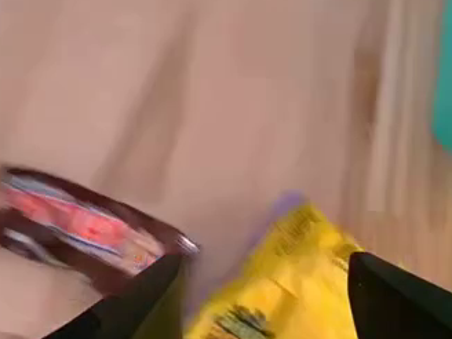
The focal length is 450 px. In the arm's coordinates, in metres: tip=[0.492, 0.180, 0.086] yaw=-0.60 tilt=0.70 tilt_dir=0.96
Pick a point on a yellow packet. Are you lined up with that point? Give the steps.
Yellow packet: at (277, 319)
Going straight down, the gripper lands at: (256, 298)
Offset right in the image ~ 0.007 m
Offset up in the image ~ -0.007 m
Image right, in the arm's axes = (cos(yaw), sin(yaw)) = (cos(-0.60), sin(-0.60)) = (0.825, -0.565)
Image up, in the arm's axes = (-sin(yaw), cos(yaw)) = (0.565, 0.825)
Move = offset right * image right + offset up * image up = 0.007 * (0.825, -0.565) + (-0.007) * (0.565, 0.825) = (0.002, -0.010) m
New position = tip + move = (0.492, 0.180) + (0.002, -0.010) = (0.494, 0.170) m
Length of the move = sqrt(0.002**2 + (-0.010)**2) = 0.010 m
Lined up (within 0.02 m)? 0.010 < 0.02, so yes
